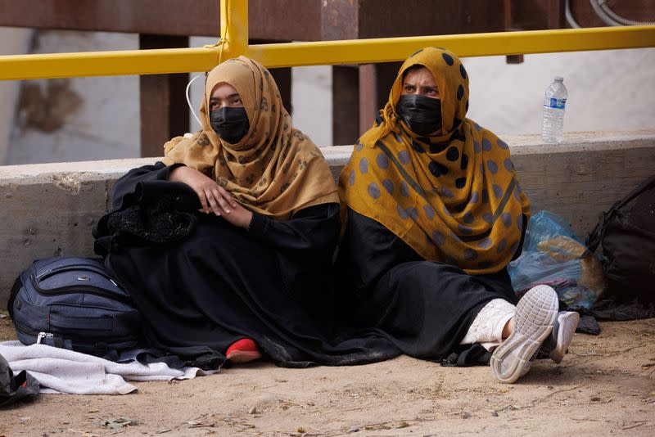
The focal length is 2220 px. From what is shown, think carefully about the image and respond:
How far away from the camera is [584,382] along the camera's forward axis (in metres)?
7.45

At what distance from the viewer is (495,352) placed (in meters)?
7.33

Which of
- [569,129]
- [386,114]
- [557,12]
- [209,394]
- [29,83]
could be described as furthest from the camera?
[29,83]

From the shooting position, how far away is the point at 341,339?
27.8ft

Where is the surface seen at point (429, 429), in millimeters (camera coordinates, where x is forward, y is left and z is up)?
(6488, -298, -616)

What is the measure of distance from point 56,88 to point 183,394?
1941 centimetres

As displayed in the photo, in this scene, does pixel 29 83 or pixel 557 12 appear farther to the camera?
pixel 29 83

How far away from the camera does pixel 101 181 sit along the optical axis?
9.04 m

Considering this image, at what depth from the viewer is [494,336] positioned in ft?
24.9

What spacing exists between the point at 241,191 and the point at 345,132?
714 cm

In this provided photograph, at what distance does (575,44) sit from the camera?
10.6 m

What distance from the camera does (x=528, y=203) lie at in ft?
29.4

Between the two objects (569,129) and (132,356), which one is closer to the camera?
(132,356)

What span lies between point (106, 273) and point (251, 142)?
2.54 feet

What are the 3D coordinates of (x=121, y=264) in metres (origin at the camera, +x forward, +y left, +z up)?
(8.22, 0.76, -0.17)

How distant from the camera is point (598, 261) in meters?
9.84

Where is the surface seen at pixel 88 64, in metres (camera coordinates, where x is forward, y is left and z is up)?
(9.09, 0.98, 0.63)

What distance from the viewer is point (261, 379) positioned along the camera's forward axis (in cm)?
762

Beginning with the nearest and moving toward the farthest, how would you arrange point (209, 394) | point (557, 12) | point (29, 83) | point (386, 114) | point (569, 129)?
point (209, 394) → point (386, 114) → point (557, 12) → point (569, 129) → point (29, 83)

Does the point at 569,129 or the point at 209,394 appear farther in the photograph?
the point at 569,129

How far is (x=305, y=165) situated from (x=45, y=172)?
1164 millimetres

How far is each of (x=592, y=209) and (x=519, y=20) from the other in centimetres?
401

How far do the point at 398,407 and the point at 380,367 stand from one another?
39.1 inches
